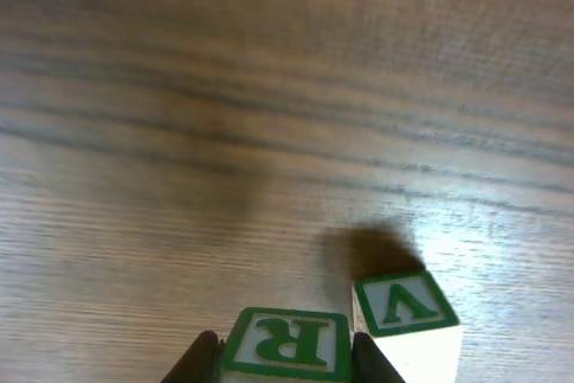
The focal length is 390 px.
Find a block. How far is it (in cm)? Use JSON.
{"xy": [284, 361], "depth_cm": 8.3}
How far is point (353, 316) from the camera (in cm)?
15.6
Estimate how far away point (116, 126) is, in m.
0.115
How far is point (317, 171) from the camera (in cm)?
12.7
